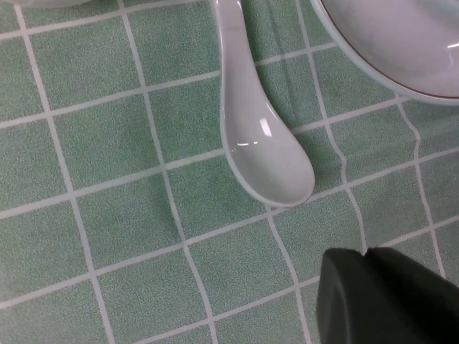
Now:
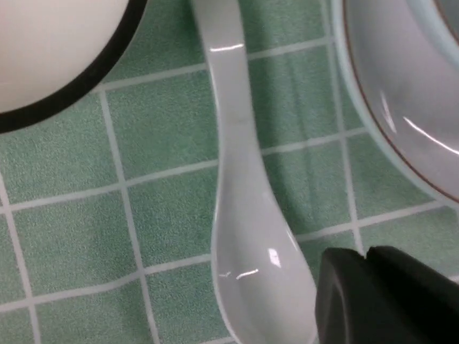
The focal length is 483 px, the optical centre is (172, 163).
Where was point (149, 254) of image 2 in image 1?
[168, 152]
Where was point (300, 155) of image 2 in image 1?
[279, 65]
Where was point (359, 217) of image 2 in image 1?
[328, 115]
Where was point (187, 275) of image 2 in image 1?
[201, 169]
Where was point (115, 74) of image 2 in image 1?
out of view
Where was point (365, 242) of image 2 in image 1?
[337, 137]
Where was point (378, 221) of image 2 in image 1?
[343, 119]
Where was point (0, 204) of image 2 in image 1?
[42, 110]
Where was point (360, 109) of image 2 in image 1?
[322, 16]
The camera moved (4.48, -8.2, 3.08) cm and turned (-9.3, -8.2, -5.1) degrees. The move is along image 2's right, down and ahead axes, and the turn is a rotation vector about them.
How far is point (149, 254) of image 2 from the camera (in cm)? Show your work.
Match in image 1: (168, 152)
Lens distortion: small
Without the rotation = (168, 152) rotated by (9.3, 8.2, 5.1) degrees = (243, 75)
Parallax in y = 75 - 254 = -179 px
Pixels from centre = 75 - 163 = -88 px
Depth = (focal length * move down - pixels from centre * move ahead) / parallax = (483 * (-8.2) - (-88) * 3.08) / (-179) = (-3960.6 - (-271.04)) / (-179) = -3689.56 / (-179) = 20.6 cm
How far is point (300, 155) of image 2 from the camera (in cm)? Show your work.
Match in image 1: (279, 65)
Lens distortion: small
Without the rotation = (279, 65) rotated by (9.3, 8.2, 5.1) degrees = (375, -13)
Parallax in y = -13 - 155 = -168 px
Pixels from centre = -13 - 163 = -176 px
Depth = (focal length * move down - pixels from centre * move ahead) / parallax = (483 * (-8.2) - (-176) * 3.08) / (-168) = (-3960.6 - (-542.08)) / (-168) = -3418.52 / (-168) = 20.3 cm
